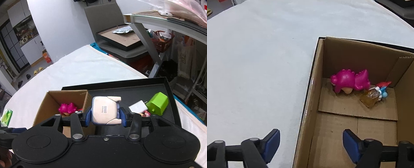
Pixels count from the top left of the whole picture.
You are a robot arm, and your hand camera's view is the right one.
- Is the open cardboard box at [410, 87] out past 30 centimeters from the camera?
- No.
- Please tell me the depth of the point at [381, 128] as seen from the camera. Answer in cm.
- That's 22.4 centimeters.
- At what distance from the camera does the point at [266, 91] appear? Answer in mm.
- I'd say 284 millimeters.
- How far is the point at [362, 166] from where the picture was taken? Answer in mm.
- The camera is 66 millimeters from the point at [362, 166].
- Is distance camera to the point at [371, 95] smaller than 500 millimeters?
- Yes.
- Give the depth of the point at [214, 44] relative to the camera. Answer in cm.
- Roughly 38.8 centimeters.
